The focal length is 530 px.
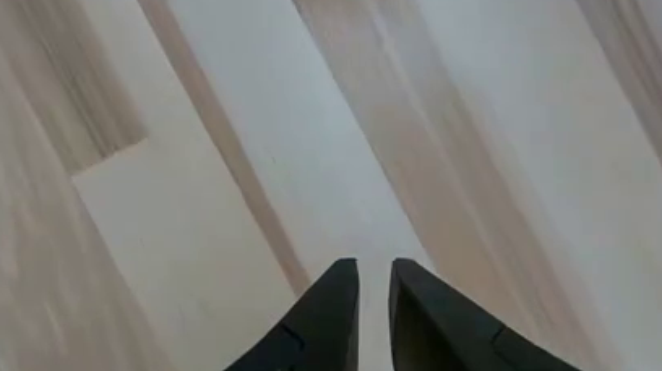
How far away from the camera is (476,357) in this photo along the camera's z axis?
6.5 centimetres

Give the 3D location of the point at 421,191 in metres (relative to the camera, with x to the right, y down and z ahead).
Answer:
(0.029, 0.002, 0.173)

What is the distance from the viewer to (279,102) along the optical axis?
0.551 ft

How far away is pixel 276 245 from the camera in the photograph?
16.6 centimetres

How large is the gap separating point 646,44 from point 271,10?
0.131 meters

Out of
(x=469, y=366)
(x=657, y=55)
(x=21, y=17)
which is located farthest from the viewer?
(x=657, y=55)

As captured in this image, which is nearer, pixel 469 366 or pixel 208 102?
pixel 469 366

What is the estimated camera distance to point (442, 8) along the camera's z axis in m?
0.176

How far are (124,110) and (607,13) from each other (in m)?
0.166

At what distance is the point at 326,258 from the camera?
168 millimetres

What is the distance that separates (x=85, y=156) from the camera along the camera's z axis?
0.524 ft

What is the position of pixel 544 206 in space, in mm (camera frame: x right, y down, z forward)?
(72, 7, 178)

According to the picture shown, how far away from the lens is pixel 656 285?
0.597 feet

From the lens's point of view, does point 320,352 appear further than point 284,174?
No

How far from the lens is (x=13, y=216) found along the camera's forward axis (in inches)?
6.16

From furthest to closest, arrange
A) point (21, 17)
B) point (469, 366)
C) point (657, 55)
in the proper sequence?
point (657, 55)
point (21, 17)
point (469, 366)

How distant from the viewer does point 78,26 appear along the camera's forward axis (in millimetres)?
161

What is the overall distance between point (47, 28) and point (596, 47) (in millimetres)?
181

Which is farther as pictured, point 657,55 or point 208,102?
point 657,55

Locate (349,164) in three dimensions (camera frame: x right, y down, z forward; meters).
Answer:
(0.006, -0.007, 0.170)

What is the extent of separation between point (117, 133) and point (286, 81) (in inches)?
2.16

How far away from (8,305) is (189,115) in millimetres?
78

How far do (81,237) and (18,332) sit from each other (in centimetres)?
3.4
